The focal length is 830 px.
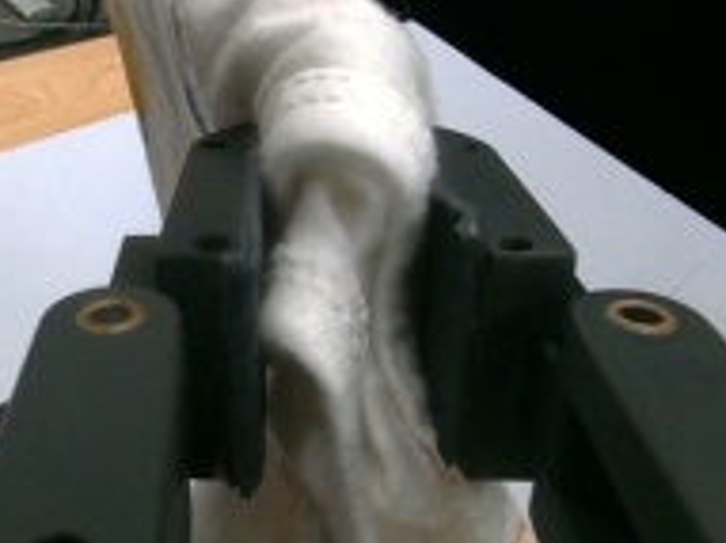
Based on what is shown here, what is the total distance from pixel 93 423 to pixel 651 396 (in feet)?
0.15

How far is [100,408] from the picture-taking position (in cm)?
6.3

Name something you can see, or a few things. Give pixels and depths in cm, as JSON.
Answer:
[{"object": "cloth", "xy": [332, 199], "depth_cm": 9.9}]

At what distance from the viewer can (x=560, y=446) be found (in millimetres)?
83

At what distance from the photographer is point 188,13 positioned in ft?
0.40

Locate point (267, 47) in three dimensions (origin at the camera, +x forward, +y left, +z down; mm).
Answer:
(112, 13, -31)

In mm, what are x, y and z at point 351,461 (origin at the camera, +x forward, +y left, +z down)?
(94, 2, 22)

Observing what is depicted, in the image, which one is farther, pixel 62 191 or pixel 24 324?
pixel 62 191

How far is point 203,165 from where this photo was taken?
0.10 meters

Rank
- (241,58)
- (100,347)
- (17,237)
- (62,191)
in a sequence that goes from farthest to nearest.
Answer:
1. (62,191)
2. (17,237)
3. (241,58)
4. (100,347)

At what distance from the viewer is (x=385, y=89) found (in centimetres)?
10.4

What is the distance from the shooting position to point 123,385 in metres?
0.07

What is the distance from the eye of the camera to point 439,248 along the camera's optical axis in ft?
0.32

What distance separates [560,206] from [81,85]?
331 mm

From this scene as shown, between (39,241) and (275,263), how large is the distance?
0.33 meters

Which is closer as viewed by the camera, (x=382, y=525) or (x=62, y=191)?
(x=382, y=525)

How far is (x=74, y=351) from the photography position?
0.07 metres
